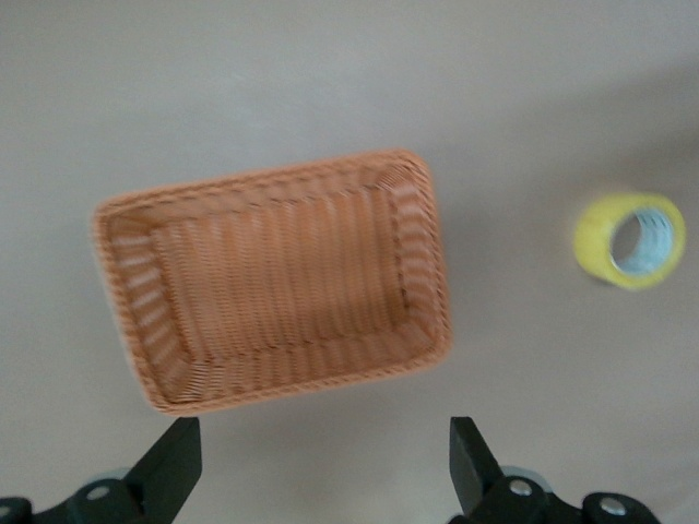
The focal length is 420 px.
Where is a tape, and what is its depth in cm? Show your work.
Position in the image: (659, 250)
Edges: (629, 193), (629, 288)
Span in the image = 288 - 193 = 95 px
True span ≈ 11.6 cm
Distance = focal length · true span / span in the image = 420 · 11.6 / 95 = 51.3 cm
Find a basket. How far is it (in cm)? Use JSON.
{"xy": [265, 284], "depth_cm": 50.3}
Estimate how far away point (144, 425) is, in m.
0.53
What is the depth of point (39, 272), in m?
0.48
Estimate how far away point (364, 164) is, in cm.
42.8
